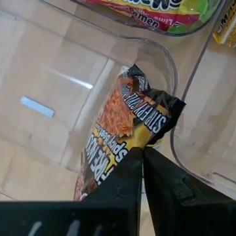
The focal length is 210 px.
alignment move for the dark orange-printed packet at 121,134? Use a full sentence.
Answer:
Pointing the fingers straight at the dark orange-printed packet at 121,134 calls for a shift of 12 mm to the left and 4 mm up.
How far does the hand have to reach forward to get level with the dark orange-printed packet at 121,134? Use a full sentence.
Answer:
The axial distance from the jaws to the dark orange-printed packet at 121,134 is 20 mm.
